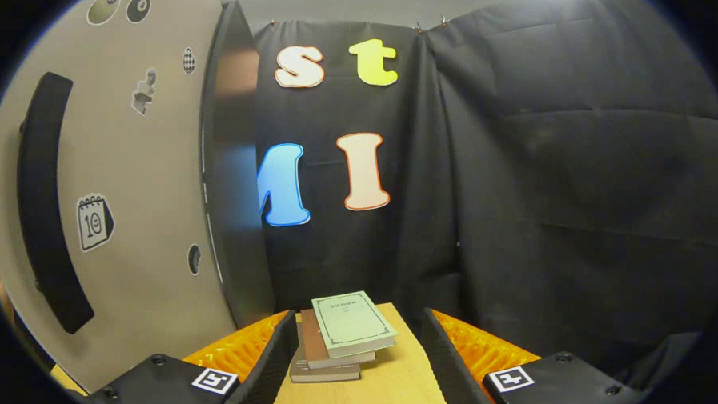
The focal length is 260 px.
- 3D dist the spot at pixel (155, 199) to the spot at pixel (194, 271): 12.8 centimeters.
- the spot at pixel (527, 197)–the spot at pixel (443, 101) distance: 45.1 centimeters.
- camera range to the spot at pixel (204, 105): 30.3 centimeters.
